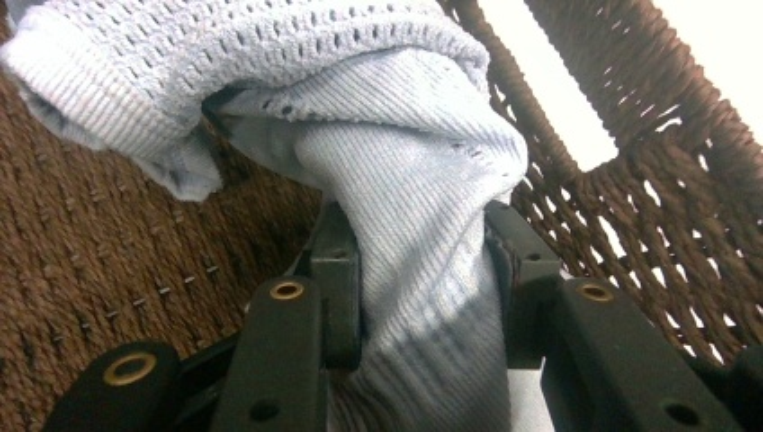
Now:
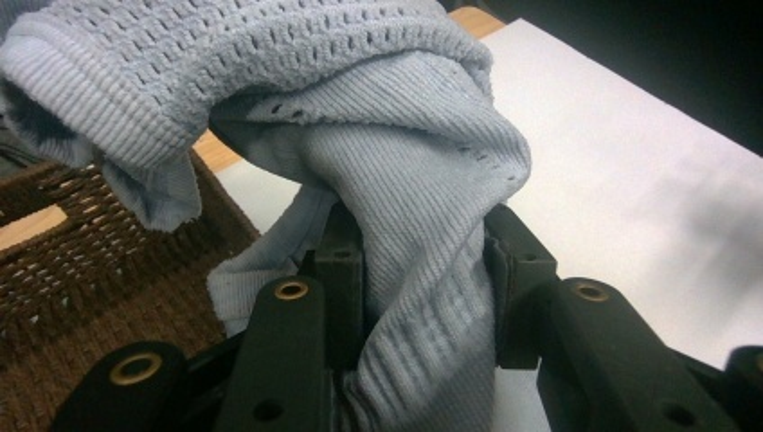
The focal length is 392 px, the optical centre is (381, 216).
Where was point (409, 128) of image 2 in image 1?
moved
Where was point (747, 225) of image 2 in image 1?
out of view
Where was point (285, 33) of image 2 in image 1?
moved
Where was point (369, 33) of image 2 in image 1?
moved
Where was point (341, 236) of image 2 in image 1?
on the gripper
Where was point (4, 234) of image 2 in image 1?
out of view
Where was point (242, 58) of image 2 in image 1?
moved
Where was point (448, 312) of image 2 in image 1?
moved
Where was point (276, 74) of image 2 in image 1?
moved
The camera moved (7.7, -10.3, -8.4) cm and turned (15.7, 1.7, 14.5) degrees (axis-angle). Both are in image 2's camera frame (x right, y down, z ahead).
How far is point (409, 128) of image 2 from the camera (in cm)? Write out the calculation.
Match in image 1: it moved, so can't triangulate
Depth ≈ 8.9 cm
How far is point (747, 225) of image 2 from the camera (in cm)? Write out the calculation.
Match in image 1: out of view, so can't triangulate
Depth ≈ 42.5 cm
